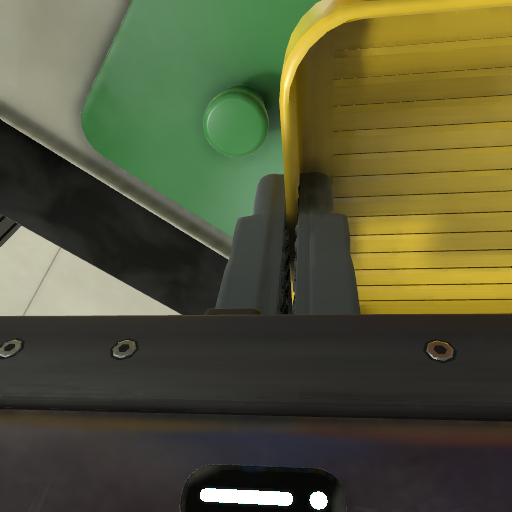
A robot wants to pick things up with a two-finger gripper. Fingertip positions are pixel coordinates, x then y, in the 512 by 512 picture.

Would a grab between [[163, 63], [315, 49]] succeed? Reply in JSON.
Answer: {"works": false, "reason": "slips"}

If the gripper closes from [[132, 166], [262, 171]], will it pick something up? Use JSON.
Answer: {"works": false, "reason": "misses"}

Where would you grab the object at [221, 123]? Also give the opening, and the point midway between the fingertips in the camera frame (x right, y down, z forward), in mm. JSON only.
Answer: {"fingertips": [[189, 91], [290, 133]], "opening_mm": 52, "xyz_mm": [-7, -70, 220]}

